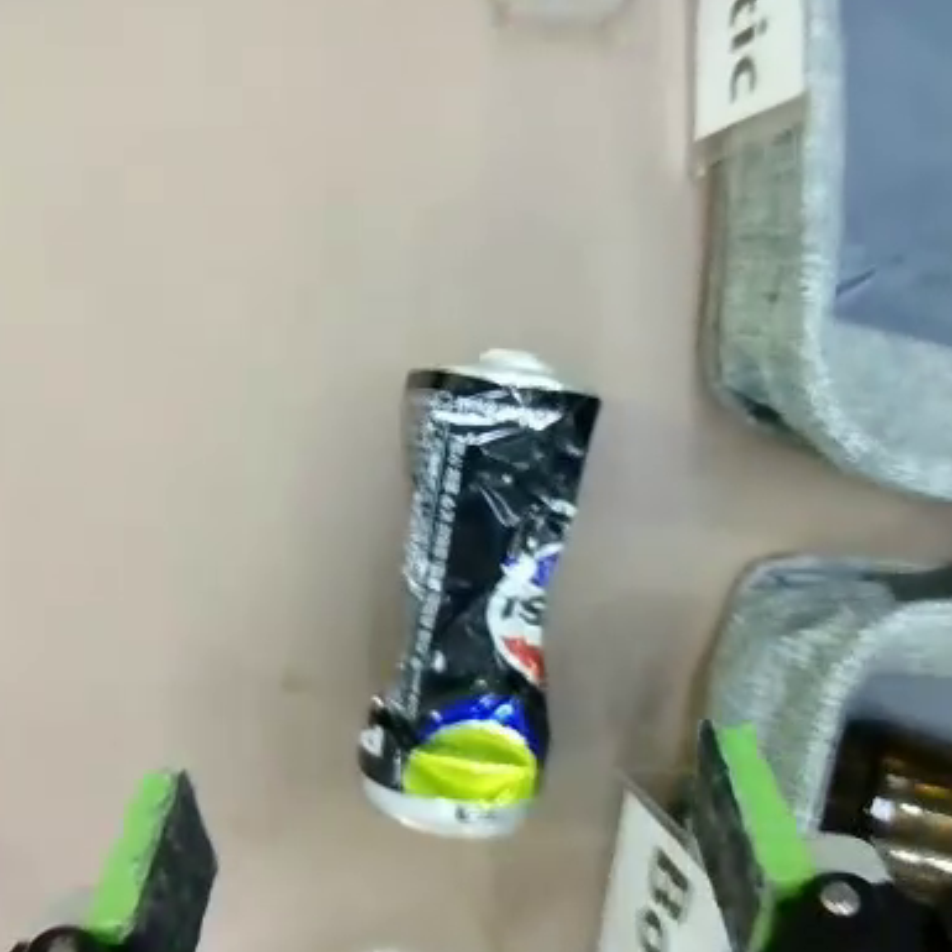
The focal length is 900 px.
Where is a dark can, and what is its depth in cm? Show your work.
Location: (453, 750)
Edge pixels: (439, 831), (509, 351)
Size in pixels = √((509 - 439)² + (831 - 351)²) = 485 px
Actual size ≈ 13.2 cm
Distance from the camera = focal length × actual size / size in pixels = 900 × 13.2 / 485 = 24.5 cm
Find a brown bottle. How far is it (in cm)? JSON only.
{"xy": [948, 812], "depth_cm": 23.3}
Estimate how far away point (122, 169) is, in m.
0.281
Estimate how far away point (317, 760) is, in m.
0.303
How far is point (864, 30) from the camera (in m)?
0.239
